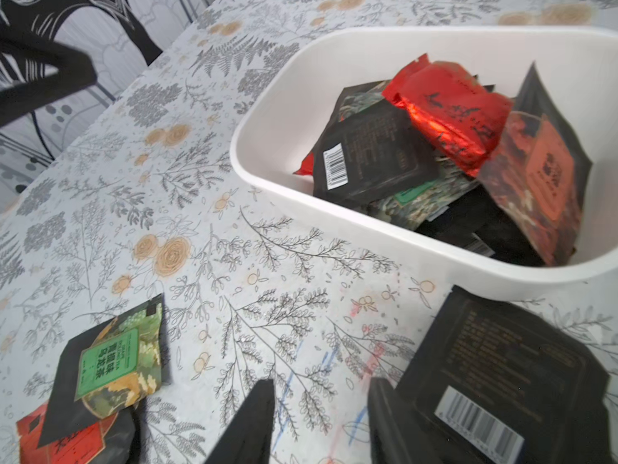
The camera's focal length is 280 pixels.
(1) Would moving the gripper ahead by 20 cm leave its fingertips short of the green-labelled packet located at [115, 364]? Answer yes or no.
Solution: No
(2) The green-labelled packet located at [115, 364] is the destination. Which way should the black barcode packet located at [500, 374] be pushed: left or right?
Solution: Left
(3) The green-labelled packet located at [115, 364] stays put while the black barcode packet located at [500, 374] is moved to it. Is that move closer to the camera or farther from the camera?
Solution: Farther
